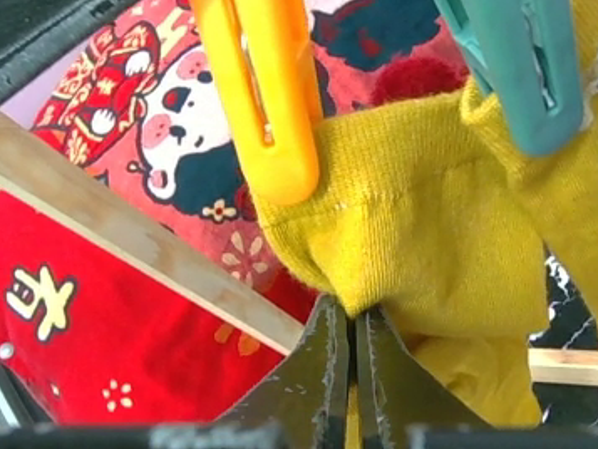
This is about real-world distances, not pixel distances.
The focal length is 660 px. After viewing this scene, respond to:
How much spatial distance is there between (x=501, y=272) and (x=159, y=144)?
38.8 centimetres

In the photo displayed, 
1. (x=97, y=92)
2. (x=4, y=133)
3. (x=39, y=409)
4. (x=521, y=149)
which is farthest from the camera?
(x=39, y=409)

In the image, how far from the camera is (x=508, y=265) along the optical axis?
0.137 m

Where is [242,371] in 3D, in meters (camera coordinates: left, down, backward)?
(0.041, 0.107, -0.485)

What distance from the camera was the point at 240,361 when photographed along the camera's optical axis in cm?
48.5

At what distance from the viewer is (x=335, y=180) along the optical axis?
0.122 metres

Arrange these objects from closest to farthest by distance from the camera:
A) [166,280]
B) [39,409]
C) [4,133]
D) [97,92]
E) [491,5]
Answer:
[491,5], [4,133], [166,280], [97,92], [39,409]

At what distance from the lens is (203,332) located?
47.2 cm

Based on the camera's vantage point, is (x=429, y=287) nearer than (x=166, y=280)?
Yes

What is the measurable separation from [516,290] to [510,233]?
0.014 meters

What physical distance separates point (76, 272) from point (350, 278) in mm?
408

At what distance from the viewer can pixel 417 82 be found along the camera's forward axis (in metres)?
0.501

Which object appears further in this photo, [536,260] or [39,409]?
[39,409]

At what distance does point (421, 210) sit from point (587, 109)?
0.119 feet

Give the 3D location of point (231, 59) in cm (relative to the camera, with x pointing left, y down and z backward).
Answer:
(1.1, -2.7, -10.8)

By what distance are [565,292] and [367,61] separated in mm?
231

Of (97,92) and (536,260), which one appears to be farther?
(97,92)

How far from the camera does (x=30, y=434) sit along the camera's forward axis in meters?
0.036

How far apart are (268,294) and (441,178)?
370 mm

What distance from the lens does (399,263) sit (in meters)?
0.126

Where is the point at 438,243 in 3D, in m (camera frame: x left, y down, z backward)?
(-0.028, 0.004, -0.131)

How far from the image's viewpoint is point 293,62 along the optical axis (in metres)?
0.107

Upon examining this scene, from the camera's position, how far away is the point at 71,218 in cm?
30.3
